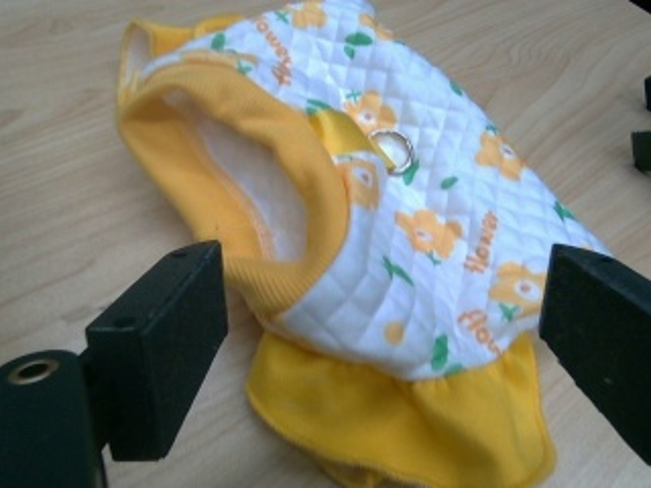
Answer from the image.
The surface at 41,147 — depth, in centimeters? ~20.0cm.
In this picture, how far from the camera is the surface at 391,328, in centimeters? ~13.1cm.
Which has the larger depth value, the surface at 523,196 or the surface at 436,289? The surface at 523,196.
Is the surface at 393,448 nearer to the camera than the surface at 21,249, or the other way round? The surface at 393,448.
